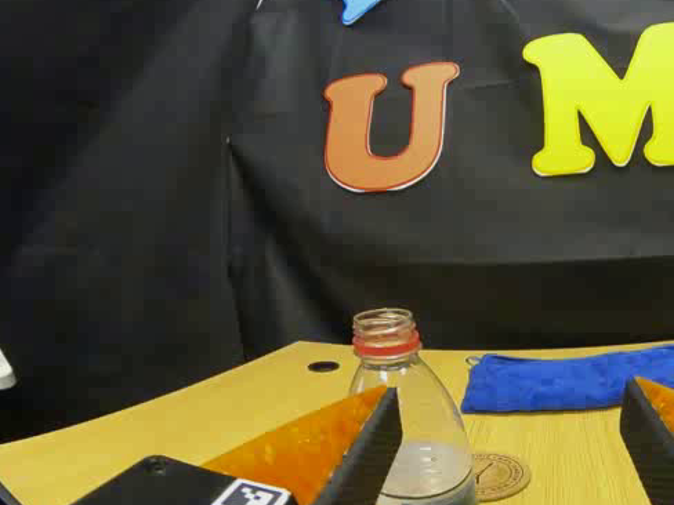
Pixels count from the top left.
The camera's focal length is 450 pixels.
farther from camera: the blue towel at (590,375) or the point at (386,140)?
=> the point at (386,140)
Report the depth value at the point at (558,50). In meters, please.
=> about 0.603 meters
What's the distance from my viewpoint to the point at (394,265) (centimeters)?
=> about 77.0 centimeters
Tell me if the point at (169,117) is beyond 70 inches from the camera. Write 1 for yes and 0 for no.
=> 0
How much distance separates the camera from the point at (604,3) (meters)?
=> about 0.548 meters
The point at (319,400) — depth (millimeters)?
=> about 557 millimeters
